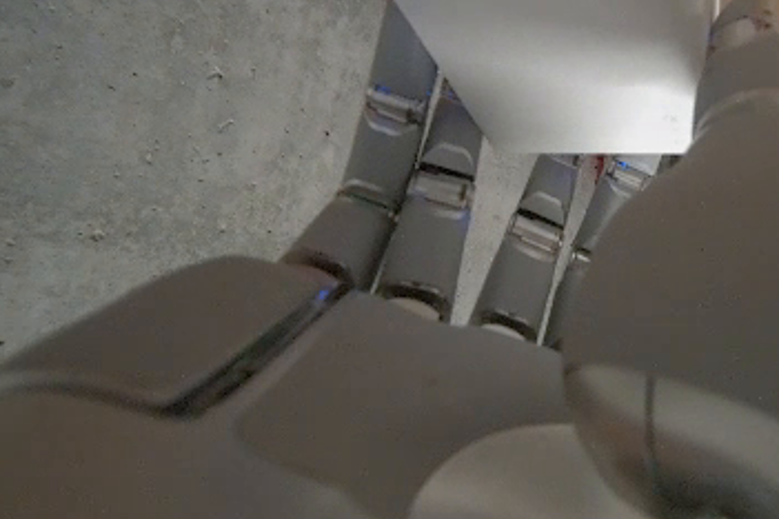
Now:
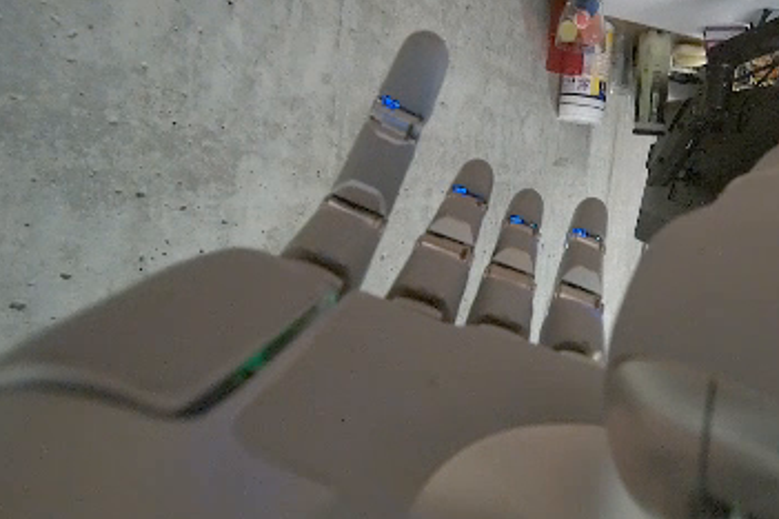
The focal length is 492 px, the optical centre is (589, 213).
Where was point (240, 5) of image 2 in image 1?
[335, 135]
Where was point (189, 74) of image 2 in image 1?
[287, 191]
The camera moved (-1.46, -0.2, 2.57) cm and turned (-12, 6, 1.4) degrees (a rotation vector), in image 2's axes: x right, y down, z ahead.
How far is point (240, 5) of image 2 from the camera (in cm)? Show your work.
In image 1: (335, 135)
Lens distortion: small, but non-square pixels can throw off triangulation
Depth ≈ 42.4 cm
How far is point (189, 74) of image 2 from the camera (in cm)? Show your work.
In image 1: (287, 191)
Lens distortion: small, but non-square pixels can throw off triangulation
Depth ≈ 39.5 cm
